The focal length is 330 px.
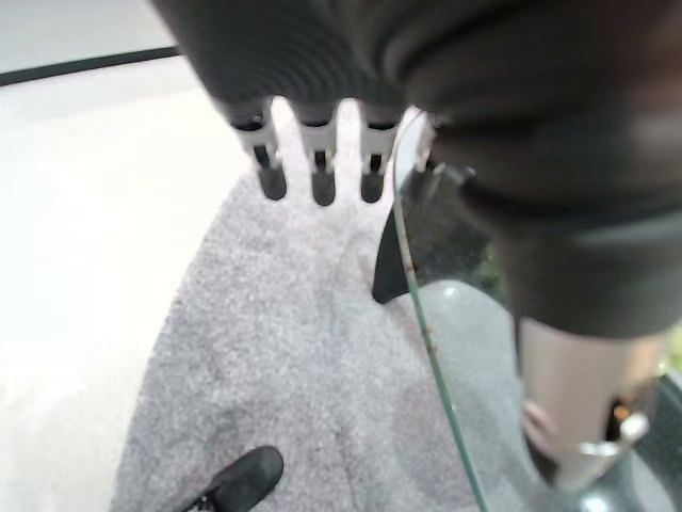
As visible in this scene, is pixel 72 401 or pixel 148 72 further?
pixel 148 72

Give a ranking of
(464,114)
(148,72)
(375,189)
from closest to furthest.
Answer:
(464,114) < (375,189) < (148,72)

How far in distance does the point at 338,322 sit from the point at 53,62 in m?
1.009

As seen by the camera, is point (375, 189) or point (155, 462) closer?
point (375, 189)

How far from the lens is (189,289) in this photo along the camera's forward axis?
0.662 m

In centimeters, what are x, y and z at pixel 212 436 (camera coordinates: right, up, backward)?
(-22.1, -26.2, -55.1)

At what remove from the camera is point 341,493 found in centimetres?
54.8

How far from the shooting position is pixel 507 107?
0.066 meters

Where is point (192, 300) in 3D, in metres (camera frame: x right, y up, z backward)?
(-0.302, -0.044, -0.653)

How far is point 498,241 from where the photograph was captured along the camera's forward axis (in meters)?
0.091

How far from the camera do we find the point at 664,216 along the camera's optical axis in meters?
0.069

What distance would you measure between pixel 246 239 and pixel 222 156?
0.260 meters

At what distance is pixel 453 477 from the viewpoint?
1.944ft

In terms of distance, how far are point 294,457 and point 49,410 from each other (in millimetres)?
395

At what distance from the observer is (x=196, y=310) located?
645 millimetres

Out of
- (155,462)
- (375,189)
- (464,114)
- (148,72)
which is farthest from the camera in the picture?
(148,72)

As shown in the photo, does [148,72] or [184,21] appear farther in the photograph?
[148,72]

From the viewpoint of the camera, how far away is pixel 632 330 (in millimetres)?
93

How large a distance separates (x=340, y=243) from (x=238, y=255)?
23.2 centimetres

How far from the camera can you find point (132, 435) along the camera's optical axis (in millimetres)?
530

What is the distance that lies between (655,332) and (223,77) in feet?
0.458

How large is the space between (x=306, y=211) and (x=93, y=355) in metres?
0.506

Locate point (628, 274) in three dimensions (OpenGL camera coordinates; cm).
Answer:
(6.8, 0.1, -8.0)
